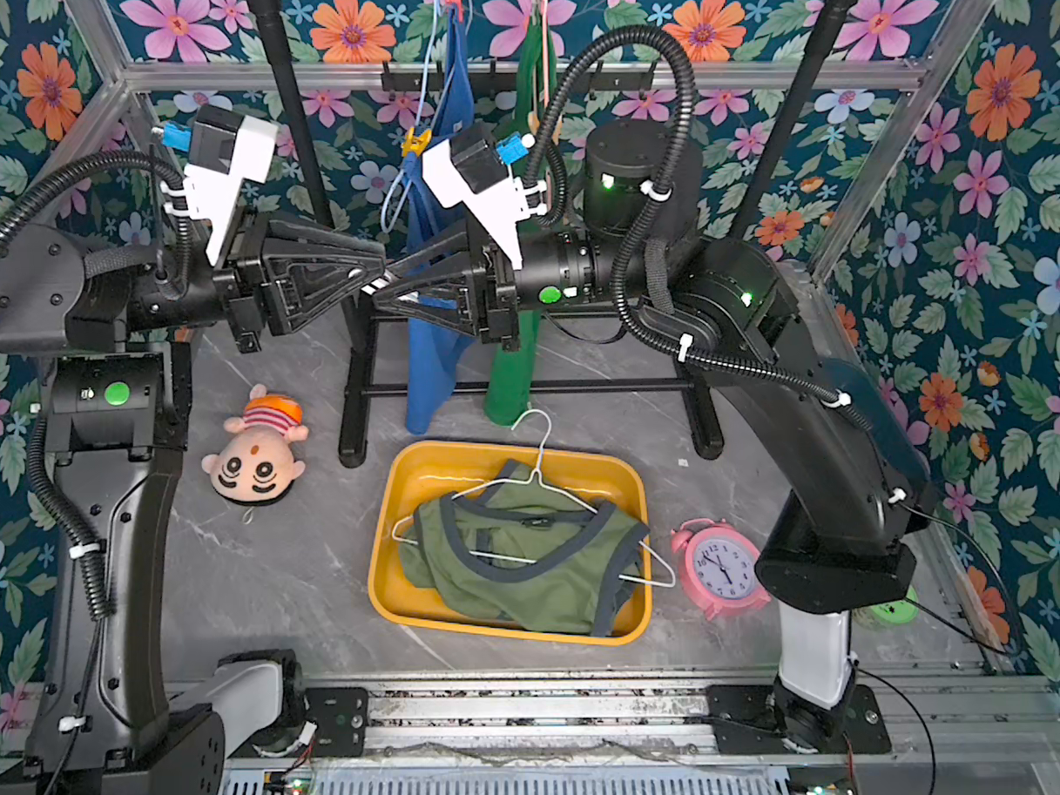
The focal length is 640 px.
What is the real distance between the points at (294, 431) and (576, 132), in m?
0.65
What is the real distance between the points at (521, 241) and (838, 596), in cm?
35.4
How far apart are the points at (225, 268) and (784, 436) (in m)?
0.39
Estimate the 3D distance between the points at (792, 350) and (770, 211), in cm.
85.1
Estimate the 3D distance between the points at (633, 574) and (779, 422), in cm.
44.6
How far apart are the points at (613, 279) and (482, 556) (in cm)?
53.2
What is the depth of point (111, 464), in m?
0.40
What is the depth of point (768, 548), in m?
0.53
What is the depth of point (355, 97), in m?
0.99
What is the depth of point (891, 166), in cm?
106.0
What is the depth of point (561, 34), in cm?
91.9
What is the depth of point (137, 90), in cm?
95.3
